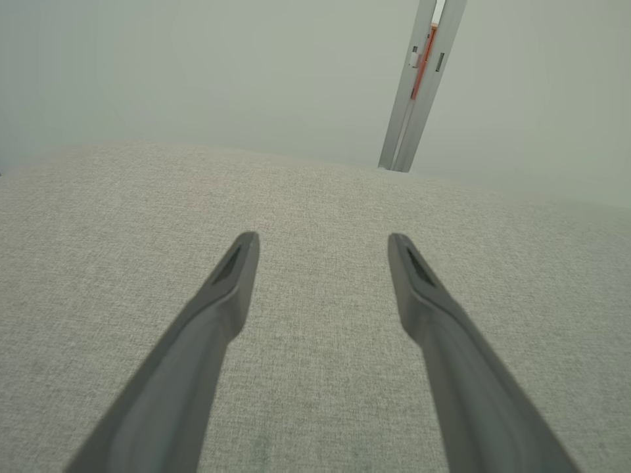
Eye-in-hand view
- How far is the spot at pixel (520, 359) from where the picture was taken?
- about 213mm
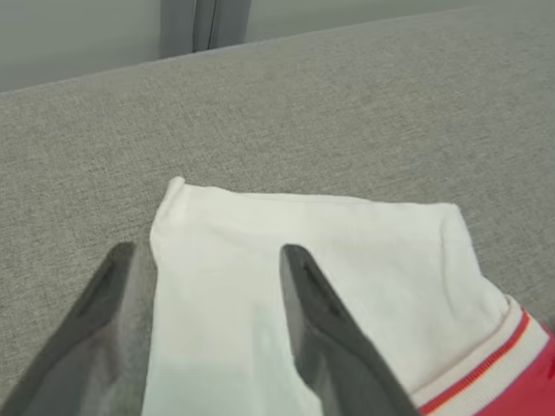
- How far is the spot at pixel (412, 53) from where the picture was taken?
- about 271mm
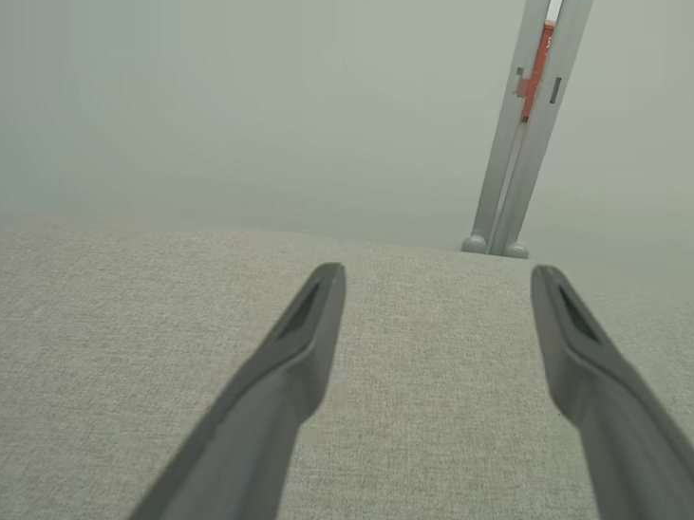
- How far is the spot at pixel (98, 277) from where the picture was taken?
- about 340mm
